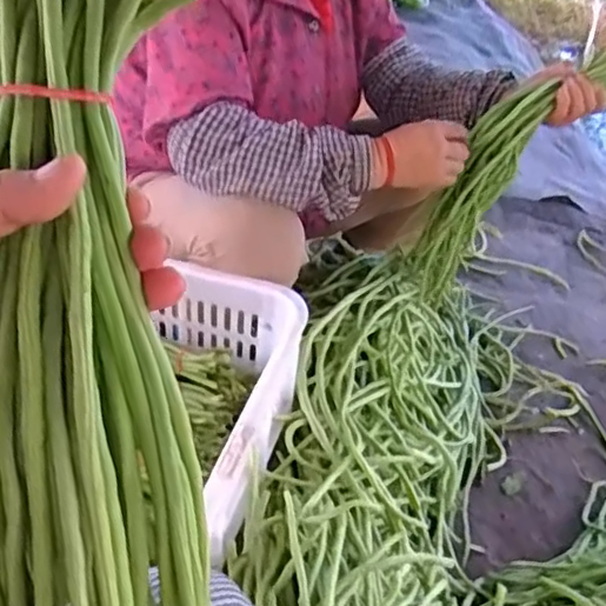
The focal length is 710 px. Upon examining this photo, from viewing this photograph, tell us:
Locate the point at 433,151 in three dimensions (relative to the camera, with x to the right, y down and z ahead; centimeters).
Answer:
(15.6, -18.1, 84.4)

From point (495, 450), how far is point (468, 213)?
362 mm

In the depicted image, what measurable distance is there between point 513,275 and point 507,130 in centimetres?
67.1

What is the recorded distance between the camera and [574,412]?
3.748 feet

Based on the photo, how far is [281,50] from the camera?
923mm

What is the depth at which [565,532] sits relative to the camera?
3.095 ft

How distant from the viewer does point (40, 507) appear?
0.810ft

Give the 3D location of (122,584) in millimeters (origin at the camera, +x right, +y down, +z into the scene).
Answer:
(-65, 102, 255)

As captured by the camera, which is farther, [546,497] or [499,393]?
[499,393]

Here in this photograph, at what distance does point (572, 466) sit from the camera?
41.51 inches

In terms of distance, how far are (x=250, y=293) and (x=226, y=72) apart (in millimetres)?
266

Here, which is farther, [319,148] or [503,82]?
[503,82]

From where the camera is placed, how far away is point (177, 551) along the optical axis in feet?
0.87

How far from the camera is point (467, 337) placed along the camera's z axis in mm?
1202

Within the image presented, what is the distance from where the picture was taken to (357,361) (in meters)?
0.89

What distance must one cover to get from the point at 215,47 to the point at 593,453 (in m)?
0.80

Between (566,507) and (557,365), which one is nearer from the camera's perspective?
(566,507)

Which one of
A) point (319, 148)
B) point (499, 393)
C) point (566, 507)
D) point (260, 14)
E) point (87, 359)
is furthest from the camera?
point (499, 393)

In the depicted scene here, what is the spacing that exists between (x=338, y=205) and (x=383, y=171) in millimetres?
67

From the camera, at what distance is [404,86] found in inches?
41.59

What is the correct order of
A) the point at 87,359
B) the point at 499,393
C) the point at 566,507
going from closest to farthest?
the point at 87,359, the point at 566,507, the point at 499,393

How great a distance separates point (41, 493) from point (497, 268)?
1375 mm

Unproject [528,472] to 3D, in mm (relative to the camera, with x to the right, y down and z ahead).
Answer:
(328, 246, 1036)
